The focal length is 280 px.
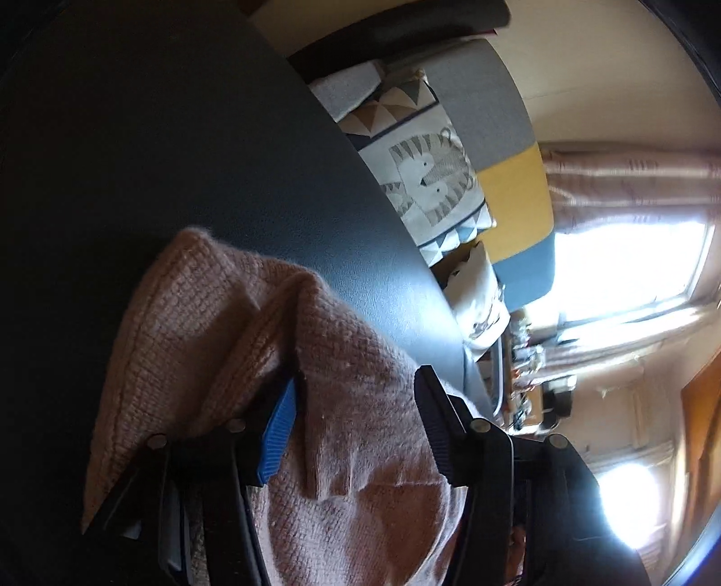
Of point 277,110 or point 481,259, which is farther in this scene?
point 481,259

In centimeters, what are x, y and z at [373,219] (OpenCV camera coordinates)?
(1.8, -8.0, 26.5)

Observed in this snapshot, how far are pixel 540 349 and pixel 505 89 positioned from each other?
1718mm

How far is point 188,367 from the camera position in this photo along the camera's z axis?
8.5cm

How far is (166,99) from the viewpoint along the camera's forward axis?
97mm

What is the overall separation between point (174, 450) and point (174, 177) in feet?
0.387

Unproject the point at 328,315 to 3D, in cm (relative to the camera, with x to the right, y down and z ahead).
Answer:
(-1.1, 0.7, 11.6)

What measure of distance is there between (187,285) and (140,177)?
0.207 feet

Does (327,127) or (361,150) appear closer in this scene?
(327,127)

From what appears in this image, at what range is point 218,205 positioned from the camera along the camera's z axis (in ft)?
0.410

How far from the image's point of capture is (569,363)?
1606mm

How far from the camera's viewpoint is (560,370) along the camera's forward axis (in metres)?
1.662

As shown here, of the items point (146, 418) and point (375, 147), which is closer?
point (146, 418)

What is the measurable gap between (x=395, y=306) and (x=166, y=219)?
213 millimetres

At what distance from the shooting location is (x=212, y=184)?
123 millimetres

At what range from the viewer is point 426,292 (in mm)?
349

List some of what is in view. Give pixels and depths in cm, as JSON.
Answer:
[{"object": "pink knitted woollen garment", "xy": [234, 342], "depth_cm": 10.0}, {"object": "black leather-textured bench", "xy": [157, 149], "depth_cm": 9.5}]

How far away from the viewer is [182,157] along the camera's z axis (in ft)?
0.355
